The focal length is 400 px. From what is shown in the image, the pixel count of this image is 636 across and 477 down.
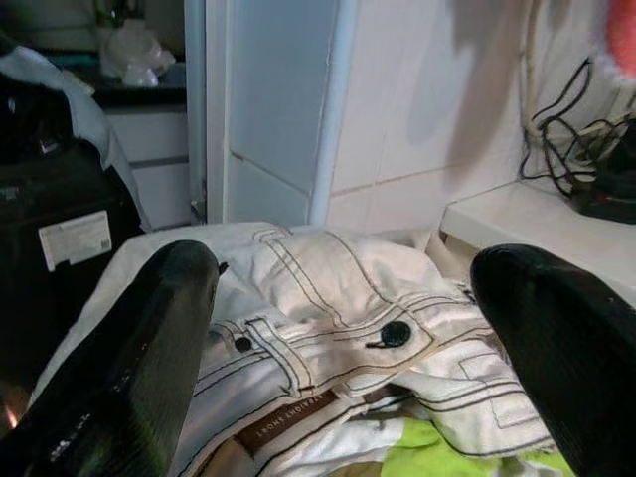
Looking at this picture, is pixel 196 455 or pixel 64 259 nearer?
pixel 196 455

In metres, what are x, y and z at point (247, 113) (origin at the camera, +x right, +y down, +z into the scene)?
(-0.061, -0.108, 0.362)

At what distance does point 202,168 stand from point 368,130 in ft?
0.620

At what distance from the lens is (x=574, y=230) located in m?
0.458

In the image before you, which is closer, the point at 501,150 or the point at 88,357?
the point at 88,357

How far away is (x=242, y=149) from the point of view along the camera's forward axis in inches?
14.97

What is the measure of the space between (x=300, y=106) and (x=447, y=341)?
0.204m

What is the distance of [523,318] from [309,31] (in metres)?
0.271

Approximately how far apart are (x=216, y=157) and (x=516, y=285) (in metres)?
0.355

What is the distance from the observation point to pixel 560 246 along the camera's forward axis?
418mm

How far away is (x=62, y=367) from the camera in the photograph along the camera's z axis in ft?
0.201

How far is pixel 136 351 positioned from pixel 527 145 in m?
0.582

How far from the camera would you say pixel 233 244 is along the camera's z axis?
27.6cm

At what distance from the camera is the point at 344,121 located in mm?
296

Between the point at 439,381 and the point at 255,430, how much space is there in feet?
0.309

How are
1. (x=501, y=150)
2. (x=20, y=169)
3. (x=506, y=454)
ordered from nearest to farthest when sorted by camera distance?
(x=506, y=454), (x=20, y=169), (x=501, y=150)

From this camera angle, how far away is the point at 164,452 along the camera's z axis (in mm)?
70

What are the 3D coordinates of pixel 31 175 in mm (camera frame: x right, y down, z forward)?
(-252, -52, 356)

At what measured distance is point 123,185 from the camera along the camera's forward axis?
16.52 inches

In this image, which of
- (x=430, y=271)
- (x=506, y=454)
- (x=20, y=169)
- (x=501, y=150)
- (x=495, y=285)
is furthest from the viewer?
(x=501, y=150)

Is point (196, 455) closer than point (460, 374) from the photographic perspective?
Yes

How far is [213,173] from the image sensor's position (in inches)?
15.96

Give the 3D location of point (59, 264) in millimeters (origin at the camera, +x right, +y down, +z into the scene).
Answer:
(-256, 31, 400)
